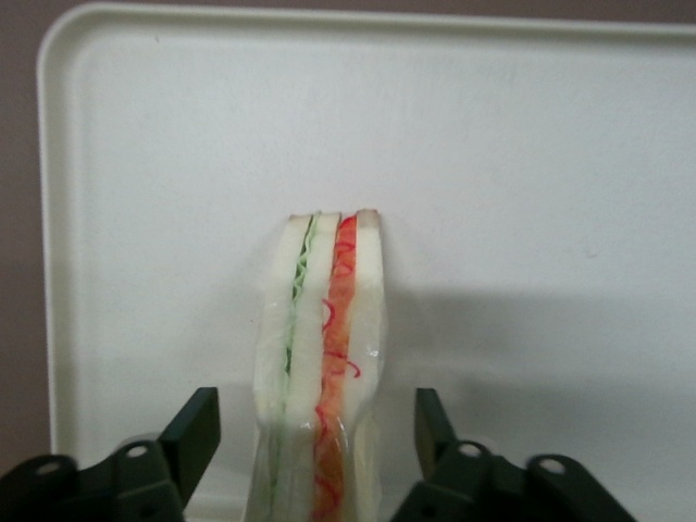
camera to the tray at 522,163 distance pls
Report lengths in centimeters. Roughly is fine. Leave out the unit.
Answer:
21
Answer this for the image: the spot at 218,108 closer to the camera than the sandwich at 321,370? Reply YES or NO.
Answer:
NO
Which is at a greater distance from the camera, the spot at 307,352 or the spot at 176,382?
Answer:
spot at 176,382
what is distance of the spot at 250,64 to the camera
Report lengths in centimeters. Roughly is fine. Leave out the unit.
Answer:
21
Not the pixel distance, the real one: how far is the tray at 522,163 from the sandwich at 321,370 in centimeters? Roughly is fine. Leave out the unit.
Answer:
14
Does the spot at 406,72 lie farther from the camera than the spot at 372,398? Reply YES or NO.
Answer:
YES
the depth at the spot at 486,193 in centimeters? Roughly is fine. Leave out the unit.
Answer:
21
